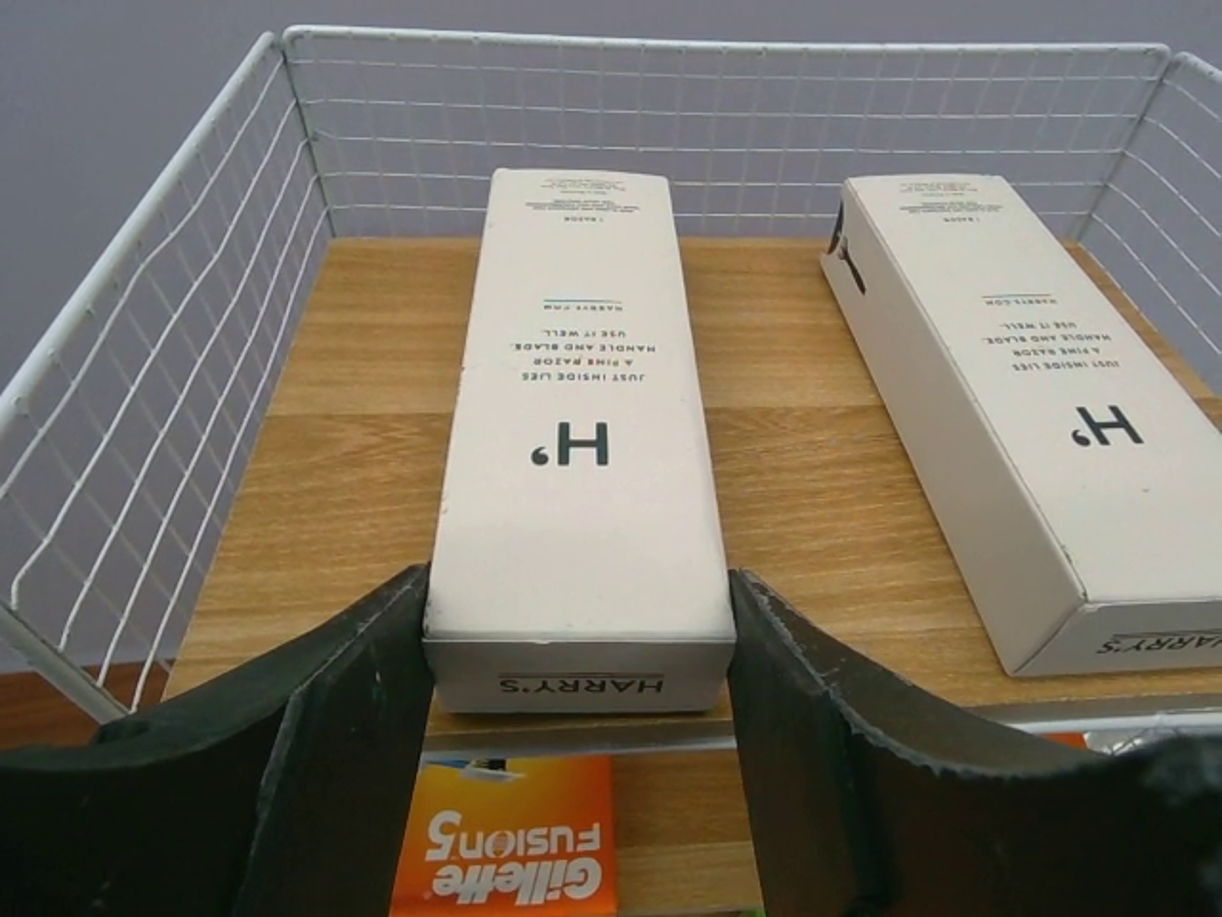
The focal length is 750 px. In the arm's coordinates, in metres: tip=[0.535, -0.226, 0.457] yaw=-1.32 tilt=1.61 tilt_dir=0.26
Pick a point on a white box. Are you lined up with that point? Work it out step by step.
White box: at (1066, 463)
Spot straight below the gripper: (582, 587)
Offset right in the image ≈ 0.105 m
Offset up in the image ≈ 0.026 m
Image right, in the arm's axes = (cos(yaw), sin(yaw)) = (cos(-1.32), sin(-1.32)) = (0.248, -0.969)
Image up, in the arm's axes = (-sin(yaw), cos(yaw)) = (0.969, 0.248)
Move = offset right × image right + offset up × image up = 0.105 × (0.248, -0.969) + 0.026 × (0.969, 0.248) = (0.051, -0.095) m
Target = tip + move = (0.535, -0.226) + (0.051, -0.095) = (0.586, -0.321) m
Distance to move = √(0.051² + (-0.095)²) = 0.108 m
Lined up (within 0.02 m)? 0.108 ≥ 0.02, so no
